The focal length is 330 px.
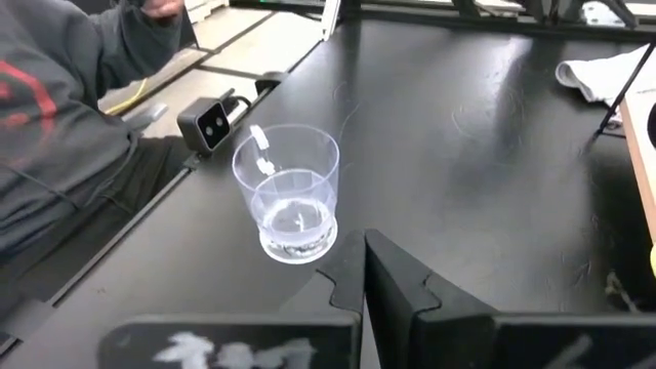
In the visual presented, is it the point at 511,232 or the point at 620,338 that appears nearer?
the point at 620,338

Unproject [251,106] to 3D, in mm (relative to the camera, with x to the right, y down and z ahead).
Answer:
(-98, -104, 427)

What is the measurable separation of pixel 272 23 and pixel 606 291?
3167 mm

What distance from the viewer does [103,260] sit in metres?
0.27

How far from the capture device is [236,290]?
0.817ft

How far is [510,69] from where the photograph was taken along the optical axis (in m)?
0.46

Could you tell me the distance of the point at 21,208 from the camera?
490mm

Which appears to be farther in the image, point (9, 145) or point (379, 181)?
point (9, 145)

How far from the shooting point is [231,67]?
2348 mm

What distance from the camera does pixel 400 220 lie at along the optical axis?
0.942ft

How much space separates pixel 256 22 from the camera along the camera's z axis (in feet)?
9.70

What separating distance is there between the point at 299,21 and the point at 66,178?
9.163 ft

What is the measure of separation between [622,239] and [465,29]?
1.434 feet

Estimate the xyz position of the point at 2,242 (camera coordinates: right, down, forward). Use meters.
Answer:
(-0.476, 0.081, 0.481)

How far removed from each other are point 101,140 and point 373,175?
0.55 metres

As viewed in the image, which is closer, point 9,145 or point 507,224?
point 507,224

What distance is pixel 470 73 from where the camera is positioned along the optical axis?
459 millimetres
